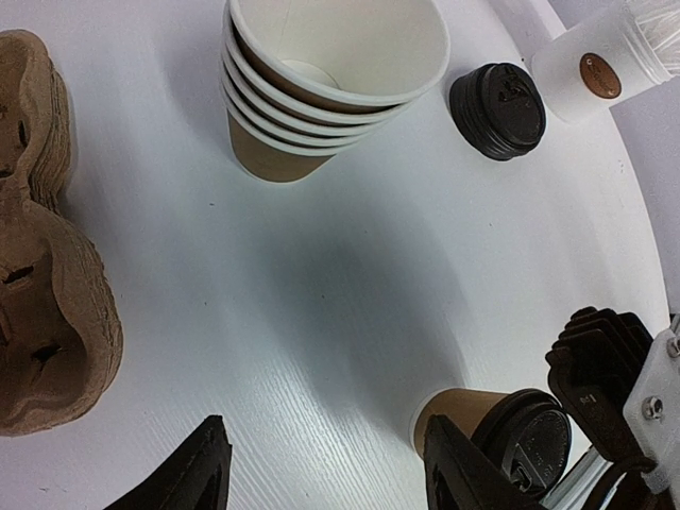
In 'from the camera, the brown pulp cup carrier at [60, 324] is on the ___ of the black lid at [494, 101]', which option is incorrect, right or left?
[A] right [B] left
Answer: [A]
If you extend the line from the black lid through the brown pulp cup carrier beyond the brown pulp cup carrier, does it keep heading left or right horizontally?
[A] right [B] left
Answer: [B]
In a camera coordinate system whose z axis points into the scene, would the black lid sit at a higher z than the brown pulp cup carrier?
[A] no [B] yes
Answer: [B]
If a function returns true when its first argument is farther from the camera, does `check(the black lid, the brown pulp cup carrier)` return true?
[A] yes [B] no
Answer: [A]
